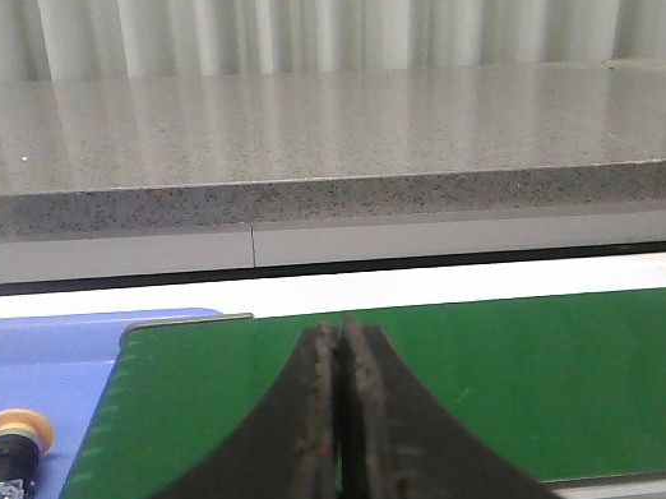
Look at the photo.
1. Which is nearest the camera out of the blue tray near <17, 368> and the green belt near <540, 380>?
the green belt
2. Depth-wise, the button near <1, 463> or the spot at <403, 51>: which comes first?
the button near <1, 463>
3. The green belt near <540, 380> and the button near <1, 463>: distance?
11.2 inches
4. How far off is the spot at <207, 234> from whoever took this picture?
22.6 inches
